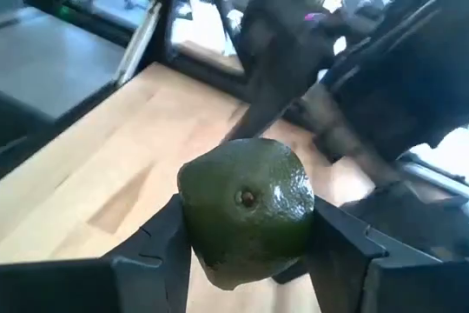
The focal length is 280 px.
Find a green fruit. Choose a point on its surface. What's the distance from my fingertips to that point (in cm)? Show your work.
Where the fingertips would meet: pixel (254, 204), depth ≈ 10.9 cm
Green fruit: pixel (243, 183), depth ≈ 8.7 cm
Forward = object depth - fingertip depth = 8.7 - 10.9 = -2.2 cm
Right of the fingertips ≈ -0.5 cm
Down from the fingertips ≈ -1.0 cm
Straight-line distance = √(forward² + right² + down²) = √((-2.2)² + (-0.5)² + (-1.0)²) = 2.5 cm
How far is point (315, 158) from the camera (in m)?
0.52
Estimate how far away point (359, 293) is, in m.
0.07
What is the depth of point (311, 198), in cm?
9.4
